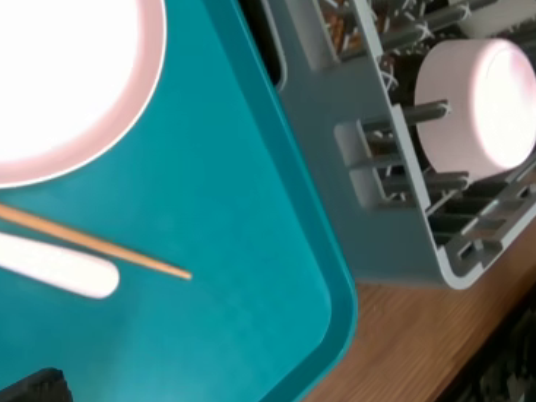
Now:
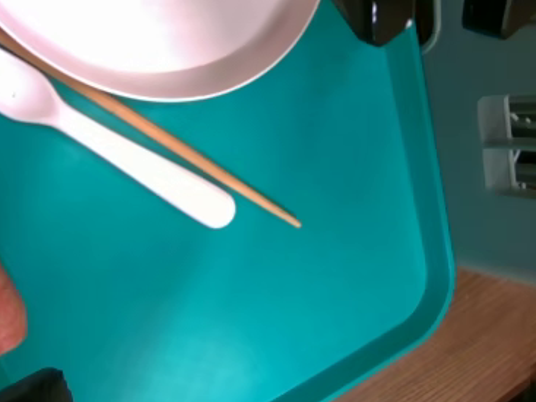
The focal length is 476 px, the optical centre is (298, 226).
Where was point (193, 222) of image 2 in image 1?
[78, 297]
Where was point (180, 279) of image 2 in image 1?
[75, 357]
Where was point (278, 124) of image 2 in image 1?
[148, 184]
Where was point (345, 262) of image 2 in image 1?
[246, 302]
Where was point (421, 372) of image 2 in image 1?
[346, 390]
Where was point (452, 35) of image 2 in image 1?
[297, 74]
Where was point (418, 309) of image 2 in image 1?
[329, 330]
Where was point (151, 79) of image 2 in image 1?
[5, 166]
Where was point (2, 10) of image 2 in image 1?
out of view
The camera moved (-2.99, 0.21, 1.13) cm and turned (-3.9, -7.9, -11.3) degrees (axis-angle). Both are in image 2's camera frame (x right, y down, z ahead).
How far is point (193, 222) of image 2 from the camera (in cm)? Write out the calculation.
In image 1: (78, 297)
Lens distortion: small
With the camera's turn undone = (78, 297) rotated by (3.9, 7.9, 11.3) degrees = (148, 226)
Disparity in x = 148 - 193 = -45 px
Pixels from centre = 148 - 298 = -150 px
Depth = (focal length × move right - pixels from centre × move ahead) / disparity = (476 × (-2.99) - (-150) × 1.13) / (-45) = (-1423.24 - (-169.5)) / (-45) = -1253.74 / (-45) = 27.9 cm
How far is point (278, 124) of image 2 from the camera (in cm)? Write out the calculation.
In image 1: (148, 184)
Lens distortion: small
With the camera's turn undone = (148, 184) rotated by (3.9, 7.9, 11.3) degrees = (230, 131)
Disparity in x = 230 - 278 = -48 px
Pixels from centre = 230 - 298 = -68 px
Depth = (focal length × move right - pixels from centre × move ahead) / disparity = (476 × (-2.99) - (-68) × 1.13) / (-48) = (-1423.24 - (-76.84)) / (-48) = -1346.4 / (-48) = 28.1 cm
